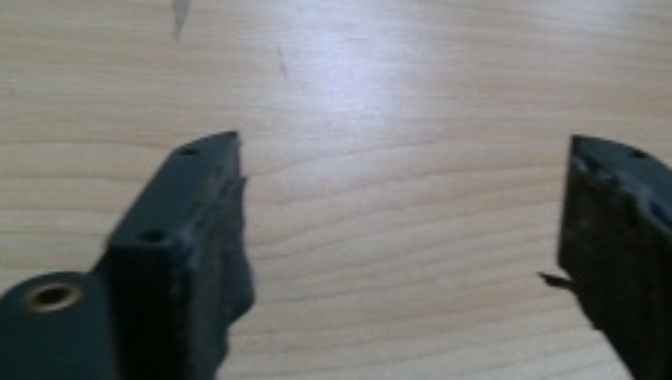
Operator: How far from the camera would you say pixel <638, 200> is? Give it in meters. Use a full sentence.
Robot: The range from the camera to pixel <638, 200> is 0.084 m.
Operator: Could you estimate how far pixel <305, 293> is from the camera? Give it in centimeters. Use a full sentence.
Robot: The distance between the lens and pixel <305, 293> is 15.2 cm.
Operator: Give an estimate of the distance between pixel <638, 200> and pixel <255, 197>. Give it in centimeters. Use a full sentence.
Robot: distance from pixel <638, 200> to pixel <255, 197> is roughly 10.7 cm
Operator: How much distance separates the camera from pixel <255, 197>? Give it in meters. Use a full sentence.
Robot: The distance from the camera to pixel <255, 197> is 0.171 m.
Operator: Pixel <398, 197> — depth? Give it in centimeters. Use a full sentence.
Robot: The depth of pixel <398, 197> is 18.0 cm.
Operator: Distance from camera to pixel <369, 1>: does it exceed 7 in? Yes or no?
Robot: yes
